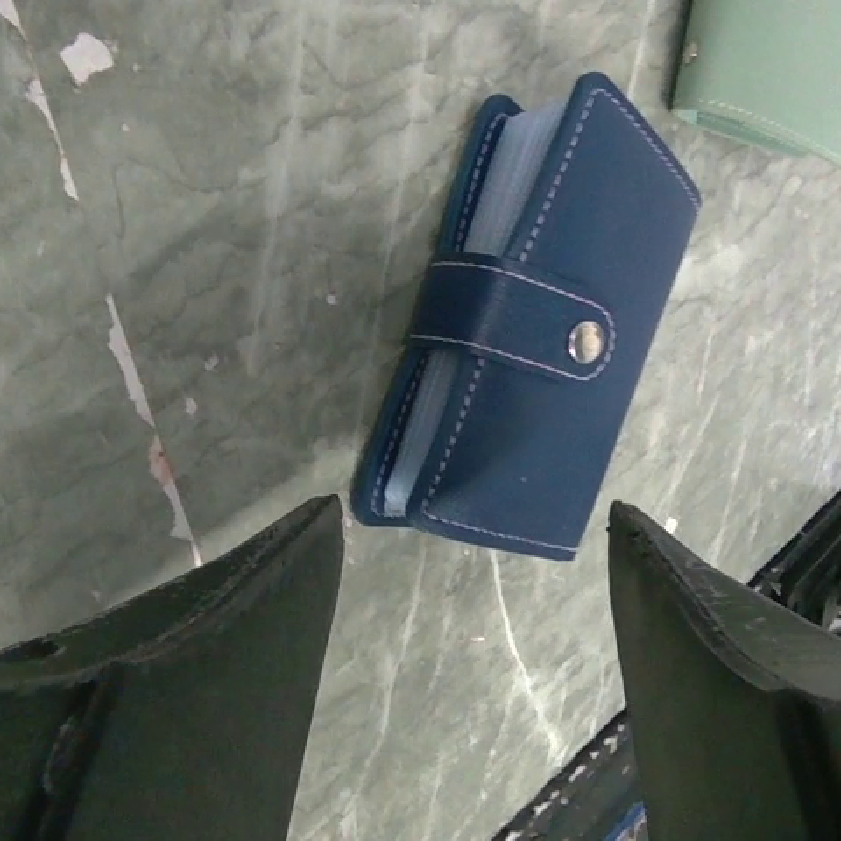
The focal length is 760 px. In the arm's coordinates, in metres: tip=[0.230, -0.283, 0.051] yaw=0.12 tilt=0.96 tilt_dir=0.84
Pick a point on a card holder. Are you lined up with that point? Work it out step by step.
Card holder: at (570, 209)
Going straight down, the gripper lands at: (421, 492)
Error right in the image ≈ 0.038 m
Error up in the image ≈ 0.057 m
Image right, in the arm's axes = (cos(yaw), sin(yaw)) = (cos(0.12), sin(0.12)) = (0.993, 0.120)
Image up, in the arm's axes = (-sin(yaw), cos(yaw)) = (-0.120, 0.993)
Move = error right × image right + error up × image up = 0.038 × (0.993, 0.120) + 0.057 × (-0.120, 0.993) = (0.031, 0.061) m
New position = tip + move = (0.230, -0.283) + (0.031, 0.061) = (0.261, -0.222) m
Length of the move = √(0.031² + 0.061²) = 0.068 m
Lined up (within 0.02 m)? 0.068 ≥ 0.02, so no
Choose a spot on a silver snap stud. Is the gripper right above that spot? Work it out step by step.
Silver snap stud: at (586, 340)
Going straight down, the gripper lands at: (421, 492)
Error right in the image ≈ 0.040 m
Error up in the image ≈ 0.028 m
Image right, in the arm's axes = (cos(yaw), sin(yaw)) = (cos(0.12), sin(0.12)) = (0.993, 0.120)
Image up, in the arm's axes = (-sin(yaw), cos(yaw)) = (-0.120, 0.993)
Move = error right × image right + error up × image up = 0.040 × (0.993, 0.120) + 0.028 × (-0.120, 0.993) = (0.036, 0.033) m
New position = tip + move = (0.230, -0.283) + (0.036, 0.033) = (0.266, -0.250) m
Length of the move = √(0.036² + 0.033²) = 0.049 m
Lined up (within 0.02 m)? 0.049 ≥ 0.02, so no
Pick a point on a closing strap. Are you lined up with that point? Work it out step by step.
Closing strap: at (503, 310)
Going straight down, the gripper lands at: (421, 492)
Error right in the image ≈ 0.019 m
Error up in the image ≈ 0.036 m
Image right, in the arm's axes = (cos(yaw), sin(yaw)) = (cos(0.12), sin(0.12)) = (0.993, 0.120)
Image up, in the arm's axes = (-sin(yaw), cos(yaw)) = (-0.120, 0.993)
Move = error right × image right + error up × image up = 0.019 × (0.993, 0.120) + 0.036 × (-0.120, 0.993) = (0.015, 0.038) m
New position = tip + move = (0.230, -0.283) + (0.015, 0.038) = (0.245, -0.245) m
Length of the move = √(0.015² + 0.038²) = 0.041 m
Lined up (within 0.02 m)? 0.041 ≥ 0.02, so no
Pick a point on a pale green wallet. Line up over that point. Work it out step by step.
Pale green wallet: at (777, 74)
Going straight down, the gripper lands at: (421, 492)
Error right in the image ≈ 0.129 m
Error up in the image ≈ 0.092 m
Image right, in the arm's axes = (cos(yaw), sin(yaw)) = (cos(0.12), sin(0.12)) = (0.993, 0.120)
Image up, in the arm's axes = (-sin(yaw), cos(yaw)) = (-0.120, 0.993)
Move = error right × image right + error up × image up = 0.129 × (0.993, 0.120) + 0.092 × (-0.120, 0.993) = (0.117, 0.107) m
New position = tip + move = (0.230, -0.283) + (0.117, 0.107) = (0.347, -0.176) m
Length of the move = √(0.117² + 0.107²) = 0.159 m
Lined up to begin with (within 0.02 m)? 0.159 ≥ 0.02, so no
